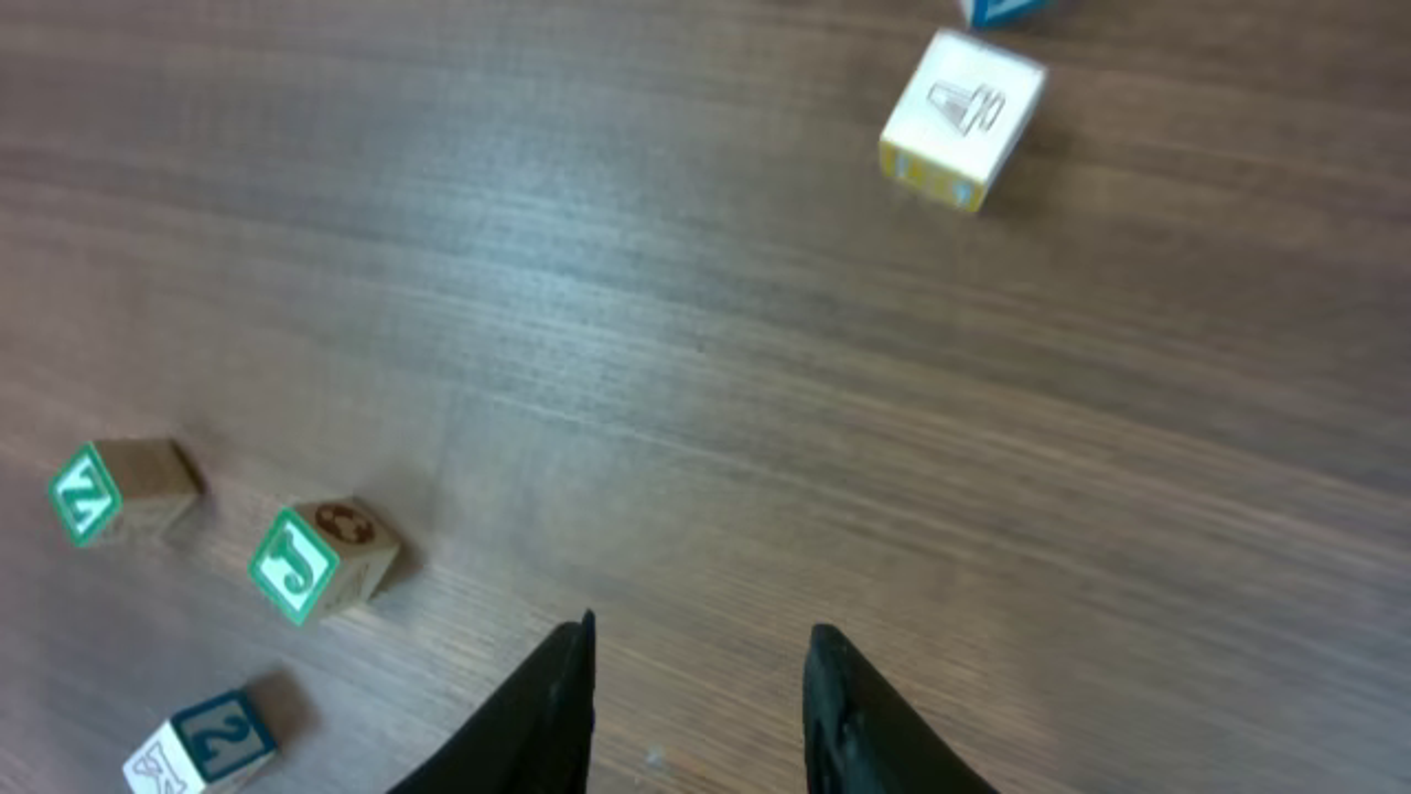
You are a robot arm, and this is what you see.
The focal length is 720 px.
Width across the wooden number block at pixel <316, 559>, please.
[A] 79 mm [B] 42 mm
B
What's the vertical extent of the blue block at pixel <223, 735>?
23 mm
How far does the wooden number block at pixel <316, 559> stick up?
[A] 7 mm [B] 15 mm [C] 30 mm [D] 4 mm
C
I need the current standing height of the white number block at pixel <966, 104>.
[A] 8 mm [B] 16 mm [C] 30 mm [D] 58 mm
C
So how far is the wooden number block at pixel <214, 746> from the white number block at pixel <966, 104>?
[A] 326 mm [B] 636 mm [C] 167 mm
A
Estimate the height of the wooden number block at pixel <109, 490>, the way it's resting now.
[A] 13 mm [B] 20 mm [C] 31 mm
C
